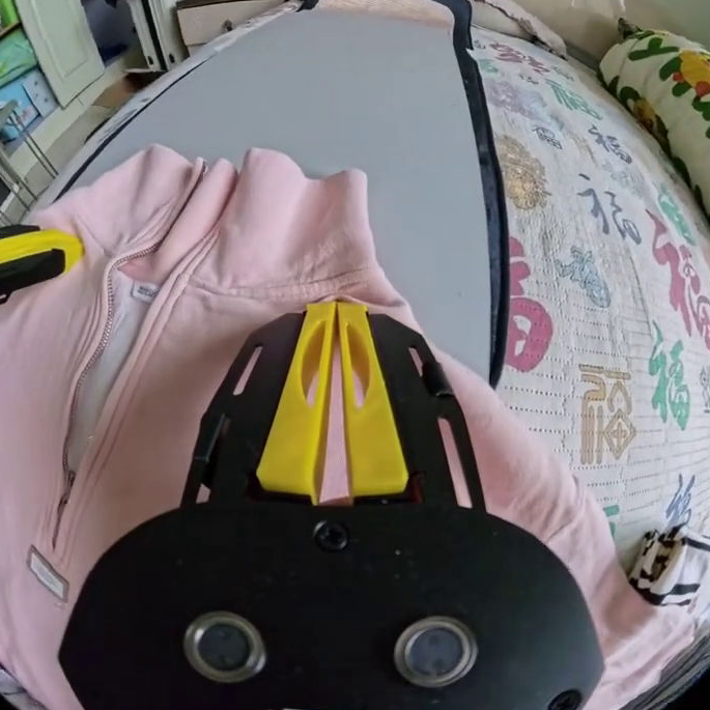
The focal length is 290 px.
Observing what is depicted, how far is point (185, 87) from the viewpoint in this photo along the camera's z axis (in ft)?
0.954

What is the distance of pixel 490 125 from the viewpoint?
318mm

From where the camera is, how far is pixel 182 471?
0.151 metres

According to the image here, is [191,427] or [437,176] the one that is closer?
[191,427]

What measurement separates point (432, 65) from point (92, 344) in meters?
0.665

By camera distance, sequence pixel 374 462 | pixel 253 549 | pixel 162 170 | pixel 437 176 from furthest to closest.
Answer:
pixel 437 176 > pixel 162 170 > pixel 374 462 > pixel 253 549

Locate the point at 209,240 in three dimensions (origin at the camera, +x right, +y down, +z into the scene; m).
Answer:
(-0.106, -0.080, 0.184)

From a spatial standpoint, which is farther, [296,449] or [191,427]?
[191,427]

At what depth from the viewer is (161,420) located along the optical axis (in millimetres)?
157

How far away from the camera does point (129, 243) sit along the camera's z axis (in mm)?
173

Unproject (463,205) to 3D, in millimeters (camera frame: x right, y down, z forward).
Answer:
(108, -140, 246)

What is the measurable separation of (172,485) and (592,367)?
0.343m

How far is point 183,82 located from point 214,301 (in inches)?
18.99

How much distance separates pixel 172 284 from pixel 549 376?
0.302 metres

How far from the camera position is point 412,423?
0.249 feet

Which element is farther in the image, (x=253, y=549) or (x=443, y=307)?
(x=443, y=307)

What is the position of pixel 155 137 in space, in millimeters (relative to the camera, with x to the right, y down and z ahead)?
(-257, -270, 248)

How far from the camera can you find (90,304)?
160 mm

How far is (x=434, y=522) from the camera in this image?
5.2 centimetres

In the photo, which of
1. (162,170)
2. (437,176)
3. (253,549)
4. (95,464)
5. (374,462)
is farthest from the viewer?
(437,176)

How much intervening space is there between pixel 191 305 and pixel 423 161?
0.268 m

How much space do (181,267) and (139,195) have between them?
0.327 feet

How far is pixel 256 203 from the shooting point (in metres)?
0.182
